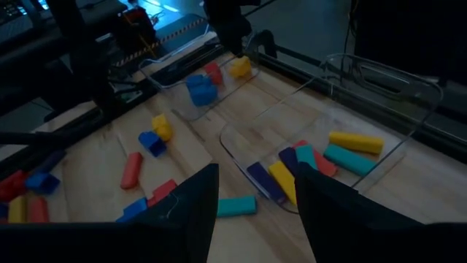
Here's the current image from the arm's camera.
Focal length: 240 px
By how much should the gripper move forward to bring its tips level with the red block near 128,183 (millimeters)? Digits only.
274

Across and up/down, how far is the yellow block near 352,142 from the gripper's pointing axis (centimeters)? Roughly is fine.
17 to the right, 9 down

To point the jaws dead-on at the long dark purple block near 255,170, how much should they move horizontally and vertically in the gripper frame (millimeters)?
20 to the right, 133 down

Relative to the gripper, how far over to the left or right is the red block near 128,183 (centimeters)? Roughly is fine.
21 to the left

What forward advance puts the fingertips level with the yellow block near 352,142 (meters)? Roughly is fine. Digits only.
0.24

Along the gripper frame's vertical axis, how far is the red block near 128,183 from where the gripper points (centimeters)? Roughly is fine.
18 down

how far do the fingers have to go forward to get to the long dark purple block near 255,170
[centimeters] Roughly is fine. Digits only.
23

